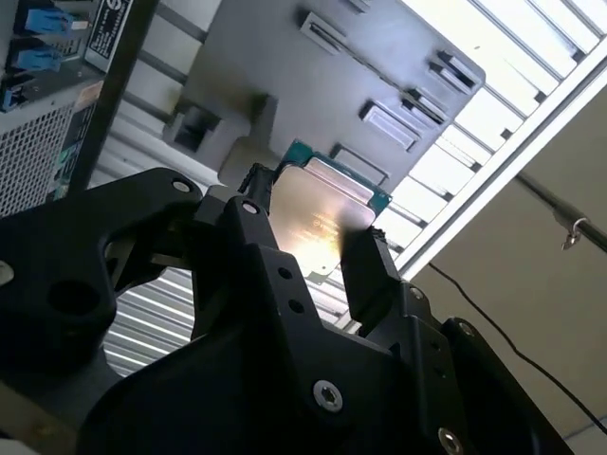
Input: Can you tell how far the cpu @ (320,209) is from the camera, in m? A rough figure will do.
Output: 0.14 meters.
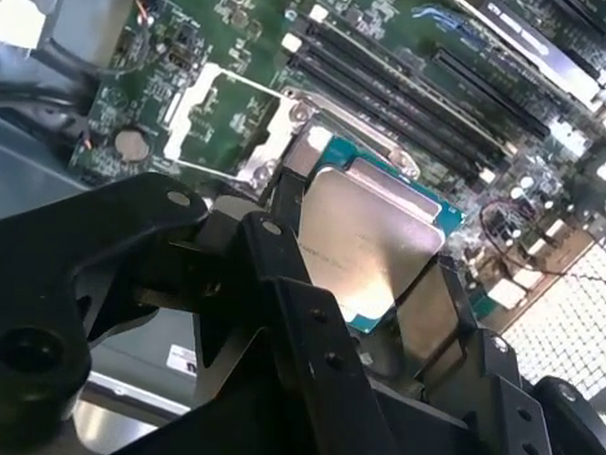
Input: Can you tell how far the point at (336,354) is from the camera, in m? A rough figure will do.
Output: 0.08 meters.
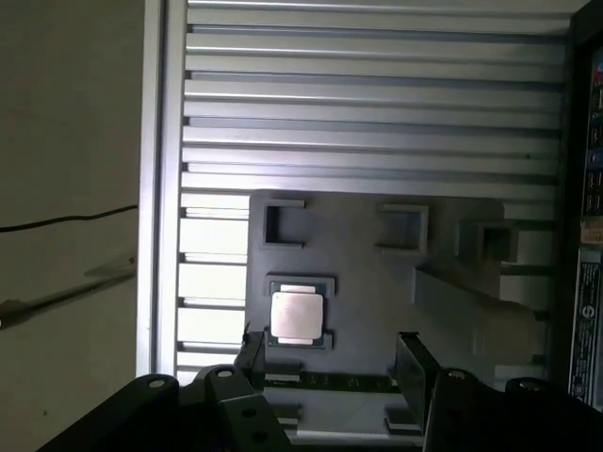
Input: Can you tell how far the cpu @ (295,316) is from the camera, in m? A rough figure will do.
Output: 0.31 meters.
